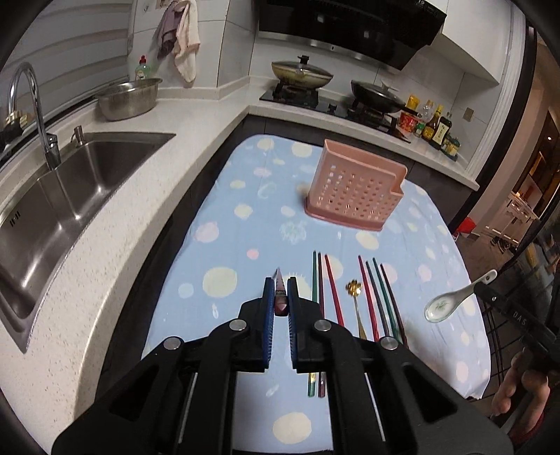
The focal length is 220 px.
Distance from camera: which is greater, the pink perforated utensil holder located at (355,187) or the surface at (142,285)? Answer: It's the pink perforated utensil holder located at (355,187).
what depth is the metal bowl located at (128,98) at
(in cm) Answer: That's 48.2 cm.
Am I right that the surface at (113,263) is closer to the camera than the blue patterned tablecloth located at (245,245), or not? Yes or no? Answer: yes
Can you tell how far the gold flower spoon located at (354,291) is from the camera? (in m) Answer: Looks like 0.322 m.
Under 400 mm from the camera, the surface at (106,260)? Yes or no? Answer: yes
